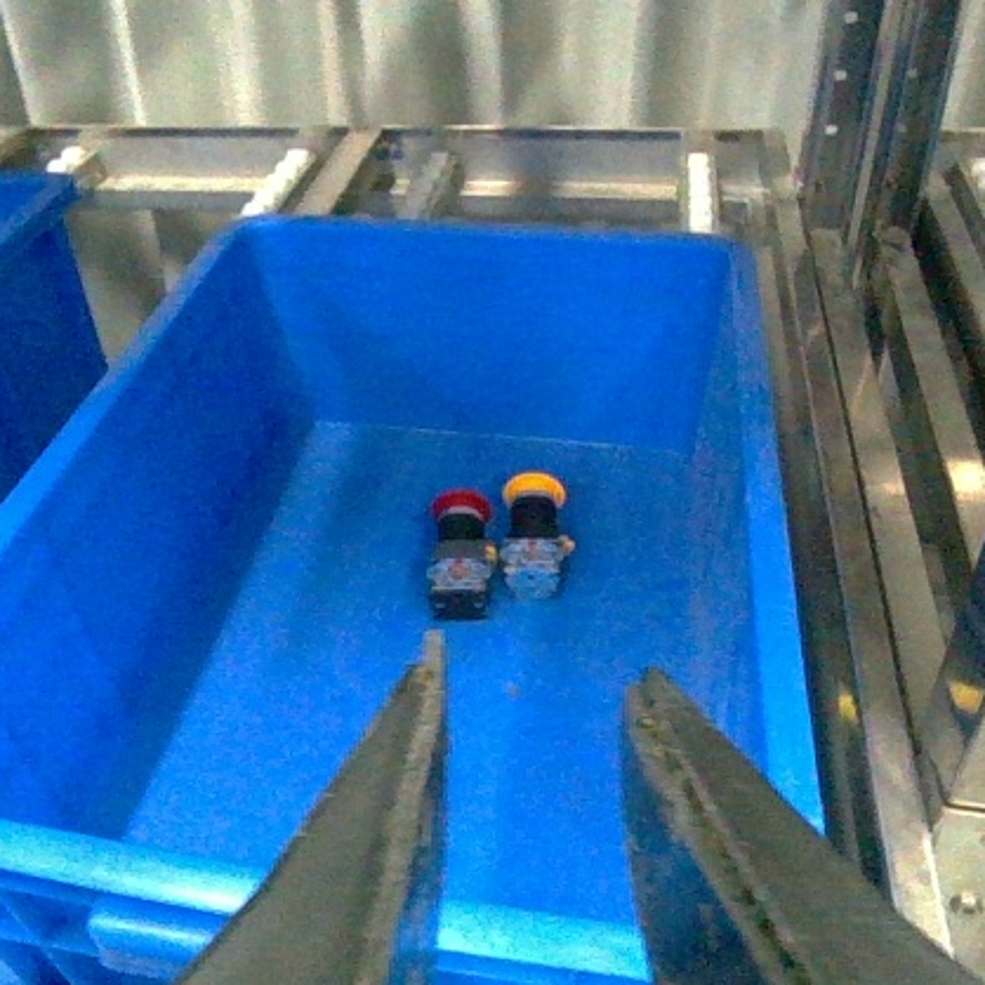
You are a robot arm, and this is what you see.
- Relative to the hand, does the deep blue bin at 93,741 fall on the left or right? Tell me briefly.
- Left for the deep blue bin at 93,741.
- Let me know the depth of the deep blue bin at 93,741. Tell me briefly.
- Approximately 46.0 cm.
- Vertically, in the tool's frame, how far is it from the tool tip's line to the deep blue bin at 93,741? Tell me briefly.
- Roughly 26.8 cm down.
